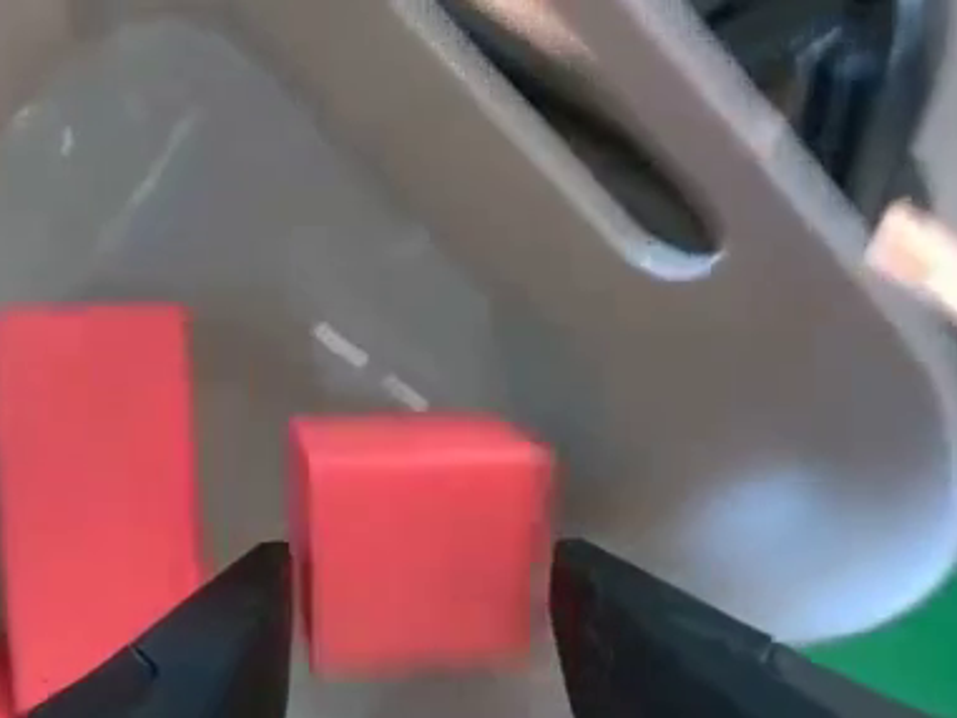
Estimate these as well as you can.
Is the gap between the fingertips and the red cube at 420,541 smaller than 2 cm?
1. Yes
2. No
1. Yes
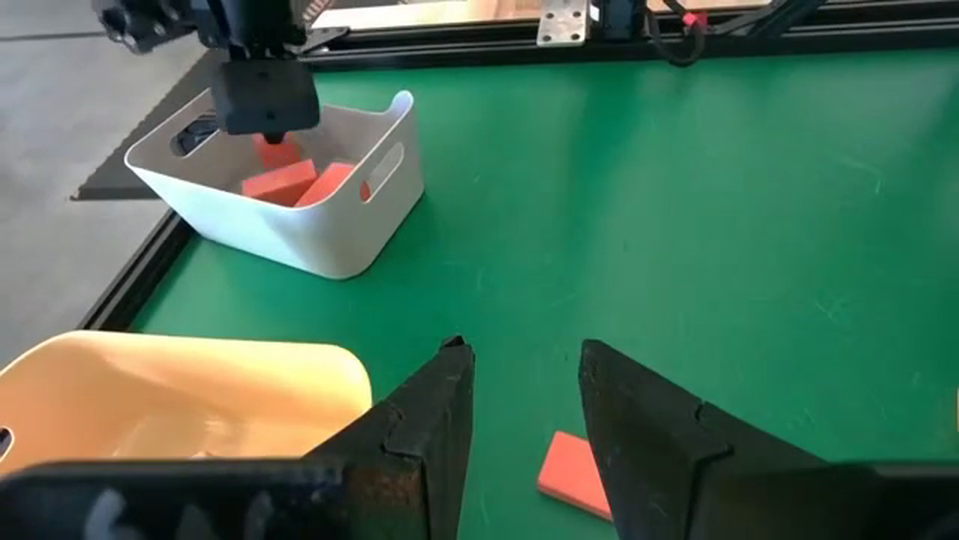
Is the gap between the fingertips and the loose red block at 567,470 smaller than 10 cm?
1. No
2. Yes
1. No
